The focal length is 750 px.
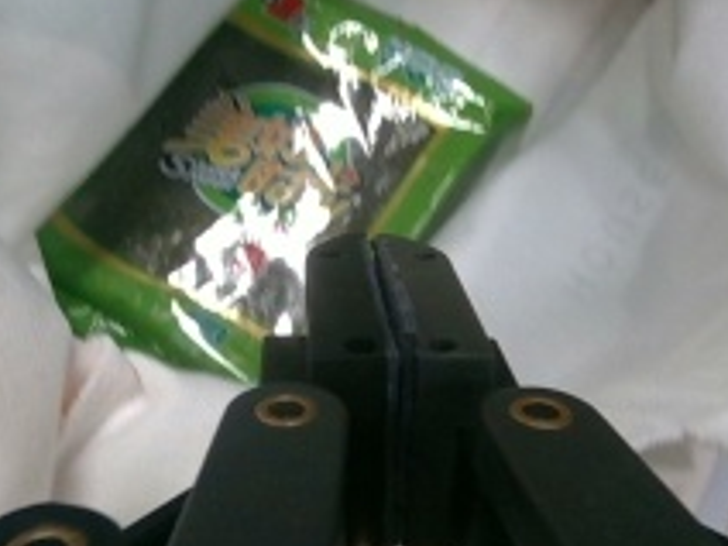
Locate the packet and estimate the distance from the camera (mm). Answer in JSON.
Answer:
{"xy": [279, 187], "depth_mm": 228}

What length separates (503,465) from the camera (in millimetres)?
69

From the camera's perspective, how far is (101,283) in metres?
0.205

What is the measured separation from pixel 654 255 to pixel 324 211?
3.83 inches

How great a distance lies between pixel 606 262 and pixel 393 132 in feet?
0.249

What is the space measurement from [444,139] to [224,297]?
0.086m

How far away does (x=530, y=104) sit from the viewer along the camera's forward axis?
256mm

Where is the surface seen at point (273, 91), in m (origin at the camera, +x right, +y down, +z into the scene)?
(-0.029, -0.058, 0.240)

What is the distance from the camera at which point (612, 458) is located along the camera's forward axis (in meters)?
0.069

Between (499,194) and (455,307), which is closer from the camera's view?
(455,307)

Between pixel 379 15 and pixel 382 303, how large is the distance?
0.183 metres

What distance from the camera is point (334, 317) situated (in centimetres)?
9.1

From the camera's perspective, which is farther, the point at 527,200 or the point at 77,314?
the point at 527,200

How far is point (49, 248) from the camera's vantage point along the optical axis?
20.7 cm

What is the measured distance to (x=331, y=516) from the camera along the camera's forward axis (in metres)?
0.061

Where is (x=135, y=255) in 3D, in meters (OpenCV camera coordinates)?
(-0.066, -0.005, 0.211)

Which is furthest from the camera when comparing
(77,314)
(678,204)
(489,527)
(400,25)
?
(400,25)

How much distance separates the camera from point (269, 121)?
0.236 m
